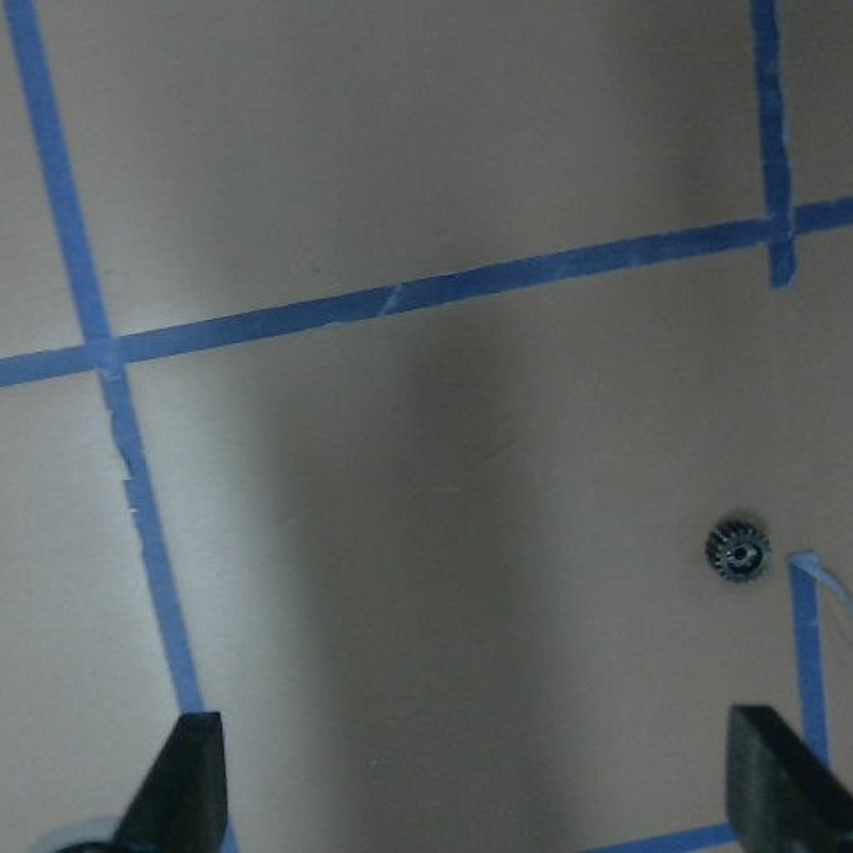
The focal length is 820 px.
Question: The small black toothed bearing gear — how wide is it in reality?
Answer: Around 2.5 centimeters, I'd say.

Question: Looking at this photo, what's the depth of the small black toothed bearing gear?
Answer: About 31.2 centimeters.

